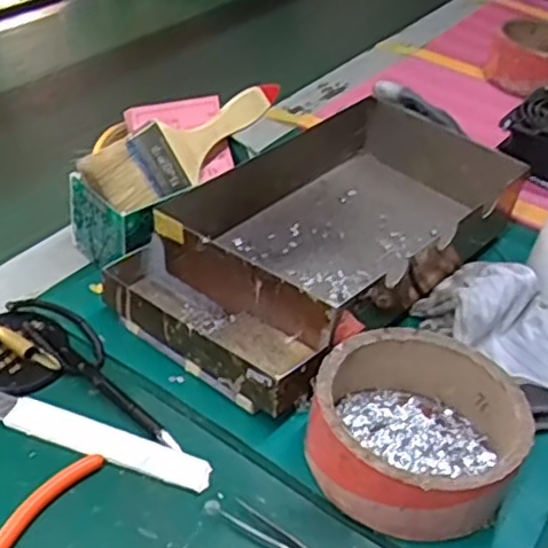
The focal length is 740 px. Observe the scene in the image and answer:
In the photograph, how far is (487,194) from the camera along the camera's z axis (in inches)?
25.48

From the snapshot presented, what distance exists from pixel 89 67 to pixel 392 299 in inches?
20.53

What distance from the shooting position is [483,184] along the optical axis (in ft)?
2.133

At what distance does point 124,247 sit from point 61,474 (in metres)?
0.178

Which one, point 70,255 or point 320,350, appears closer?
point 320,350

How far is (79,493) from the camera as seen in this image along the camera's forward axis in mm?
413

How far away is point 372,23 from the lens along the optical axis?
107.2 centimetres

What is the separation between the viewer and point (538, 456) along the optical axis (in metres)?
0.464

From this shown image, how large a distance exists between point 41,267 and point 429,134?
348mm

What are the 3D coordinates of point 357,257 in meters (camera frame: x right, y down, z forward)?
(0.067, -0.013, 0.602)

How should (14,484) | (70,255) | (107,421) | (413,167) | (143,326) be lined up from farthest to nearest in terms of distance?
(413,167) → (70,255) → (143,326) → (107,421) → (14,484)

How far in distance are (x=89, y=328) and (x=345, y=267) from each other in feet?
0.659

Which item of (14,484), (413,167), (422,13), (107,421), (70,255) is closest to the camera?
(14,484)

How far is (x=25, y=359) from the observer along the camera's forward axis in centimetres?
47.3

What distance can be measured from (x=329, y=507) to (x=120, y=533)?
0.120m

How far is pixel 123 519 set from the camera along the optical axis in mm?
404

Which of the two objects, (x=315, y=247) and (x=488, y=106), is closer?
(x=315, y=247)

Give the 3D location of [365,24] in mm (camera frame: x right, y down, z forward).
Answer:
(128, -350, 1076)

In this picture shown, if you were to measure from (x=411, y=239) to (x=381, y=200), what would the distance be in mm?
56

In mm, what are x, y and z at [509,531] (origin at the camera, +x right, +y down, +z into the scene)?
(135, 148, 419)

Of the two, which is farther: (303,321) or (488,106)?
(488,106)

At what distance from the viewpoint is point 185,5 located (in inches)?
49.79

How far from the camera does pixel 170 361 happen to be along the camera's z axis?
49.5cm
